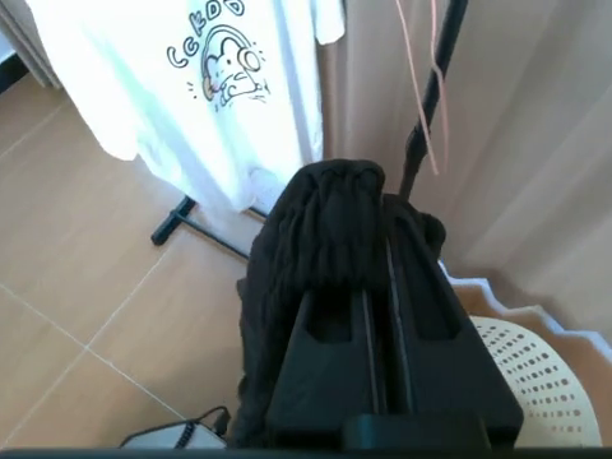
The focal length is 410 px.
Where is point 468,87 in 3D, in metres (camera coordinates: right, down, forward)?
(0.300, -0.262, 0.742)

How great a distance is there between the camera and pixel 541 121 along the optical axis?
2.332ft

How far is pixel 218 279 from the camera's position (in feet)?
4.682

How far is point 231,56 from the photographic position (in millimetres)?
799

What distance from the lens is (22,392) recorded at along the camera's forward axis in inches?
50.25

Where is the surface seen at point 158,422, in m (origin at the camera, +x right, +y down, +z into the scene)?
(-0.422, 0.556, 1.220)

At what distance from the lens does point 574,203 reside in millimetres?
811

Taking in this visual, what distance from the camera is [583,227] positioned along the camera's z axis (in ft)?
2.745

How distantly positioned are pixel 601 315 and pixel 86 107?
4.341 ft

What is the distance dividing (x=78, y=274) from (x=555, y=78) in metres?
1.485

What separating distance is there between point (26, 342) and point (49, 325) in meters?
0.076

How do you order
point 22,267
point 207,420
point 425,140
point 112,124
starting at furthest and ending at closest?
point 22,267
point 207,420
point 112,124
point 425,140

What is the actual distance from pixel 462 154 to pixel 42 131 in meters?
1.682

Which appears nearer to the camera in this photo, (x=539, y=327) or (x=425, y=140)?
(x=425, y=140)

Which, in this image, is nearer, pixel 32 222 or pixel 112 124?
pixel 112 124

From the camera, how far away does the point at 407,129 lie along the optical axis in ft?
3.142

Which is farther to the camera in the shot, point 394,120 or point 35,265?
point 35,265

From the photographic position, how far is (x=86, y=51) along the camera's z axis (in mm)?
612

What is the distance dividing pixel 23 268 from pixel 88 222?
25.0 cm

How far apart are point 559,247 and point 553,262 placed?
69 millimetres

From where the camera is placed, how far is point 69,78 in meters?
0.650

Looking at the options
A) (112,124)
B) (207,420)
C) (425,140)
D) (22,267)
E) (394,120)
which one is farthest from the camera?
(22,267)

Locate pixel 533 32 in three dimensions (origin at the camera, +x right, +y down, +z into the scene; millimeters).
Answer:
(353, -306, 613)
